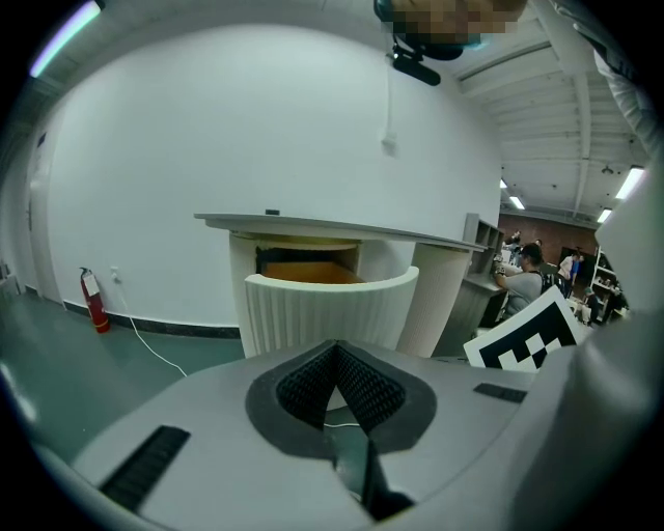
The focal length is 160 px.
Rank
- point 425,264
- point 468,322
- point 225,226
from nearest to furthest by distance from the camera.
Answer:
point 225,226 < point 425,264 < point 468,322

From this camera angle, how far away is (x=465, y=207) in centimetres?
117.4

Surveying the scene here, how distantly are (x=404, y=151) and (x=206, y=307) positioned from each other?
1.566 m

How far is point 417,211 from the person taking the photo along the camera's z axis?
3.295ft

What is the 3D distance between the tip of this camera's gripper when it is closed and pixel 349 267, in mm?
331

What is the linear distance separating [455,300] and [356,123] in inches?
65.99

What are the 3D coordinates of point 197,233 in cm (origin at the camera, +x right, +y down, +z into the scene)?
(-69.6, -15.5, 64.6)

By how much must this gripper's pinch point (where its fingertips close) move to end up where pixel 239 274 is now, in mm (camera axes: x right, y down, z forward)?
(-231, -29, 226)

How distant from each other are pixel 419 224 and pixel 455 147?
84.7cm

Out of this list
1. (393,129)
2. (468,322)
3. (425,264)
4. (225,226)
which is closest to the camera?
(225,226)

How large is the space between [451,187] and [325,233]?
1426 mm

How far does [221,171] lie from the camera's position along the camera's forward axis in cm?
59.9

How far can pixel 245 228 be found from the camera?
20.9 cm

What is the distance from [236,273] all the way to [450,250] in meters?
0.799

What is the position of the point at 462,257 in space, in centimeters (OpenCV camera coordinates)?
(58.9, -3.0, 60.4)

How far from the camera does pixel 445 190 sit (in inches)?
40.99

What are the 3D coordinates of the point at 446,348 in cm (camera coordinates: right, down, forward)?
(81.2, 61.4, 90.7)

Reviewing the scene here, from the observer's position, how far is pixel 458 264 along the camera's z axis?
0.613 meters

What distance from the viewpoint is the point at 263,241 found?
11.83 inches

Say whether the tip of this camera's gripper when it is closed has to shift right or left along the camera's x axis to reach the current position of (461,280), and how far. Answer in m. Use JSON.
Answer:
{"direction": "right", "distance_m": 0.631}

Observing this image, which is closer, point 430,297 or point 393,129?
point 430,297

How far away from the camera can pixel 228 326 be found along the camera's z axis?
83.0 centimetres

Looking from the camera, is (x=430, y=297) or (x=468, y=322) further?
(x=468, y=322)

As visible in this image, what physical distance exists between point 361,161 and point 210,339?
56.35 inches

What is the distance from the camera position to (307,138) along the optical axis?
67.6 cm

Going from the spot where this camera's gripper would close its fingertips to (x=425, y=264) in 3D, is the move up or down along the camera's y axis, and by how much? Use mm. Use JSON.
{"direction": "up", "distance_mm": 49}

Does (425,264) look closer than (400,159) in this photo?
Yes
